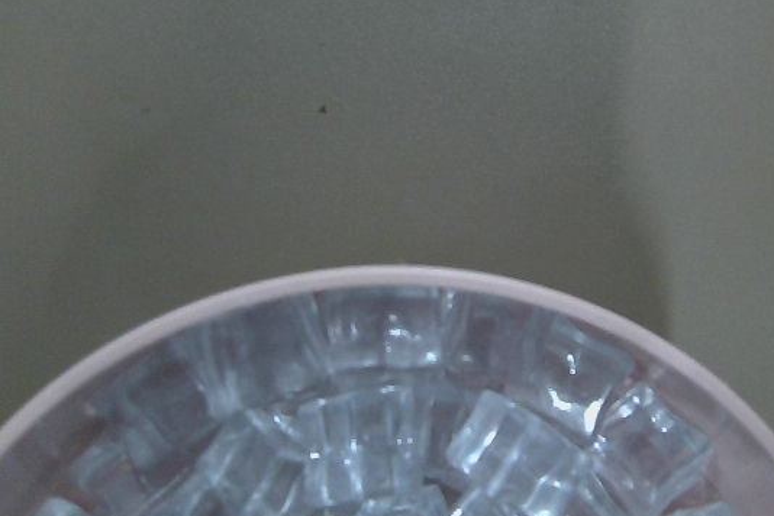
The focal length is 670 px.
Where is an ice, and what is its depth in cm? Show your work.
Position in the image: (648, 452)
Opposite edges: (611, 488), (680, 418)
Size in the image = √((680 - 611)² + (488 - 418)²) = 98 px
Actual size ≈ 2.5 cm
Distance from the camera = focal length · actual size / size in the image = 670 · 2.5 / 98 = 17.1 cm
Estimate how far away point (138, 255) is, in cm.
21.6
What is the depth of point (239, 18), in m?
0.21
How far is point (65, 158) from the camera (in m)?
0.21
